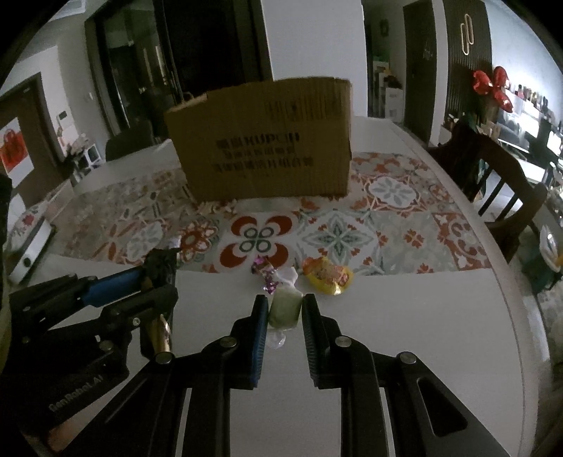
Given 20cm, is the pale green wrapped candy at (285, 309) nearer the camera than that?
yes
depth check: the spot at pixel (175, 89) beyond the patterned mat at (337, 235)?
yes
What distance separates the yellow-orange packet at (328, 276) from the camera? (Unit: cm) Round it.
18cm
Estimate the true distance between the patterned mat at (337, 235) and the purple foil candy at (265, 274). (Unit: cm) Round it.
9cm
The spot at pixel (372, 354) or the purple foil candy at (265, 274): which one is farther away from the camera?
the purple foil candy at (265, 274)
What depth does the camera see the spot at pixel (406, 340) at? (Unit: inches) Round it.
6in
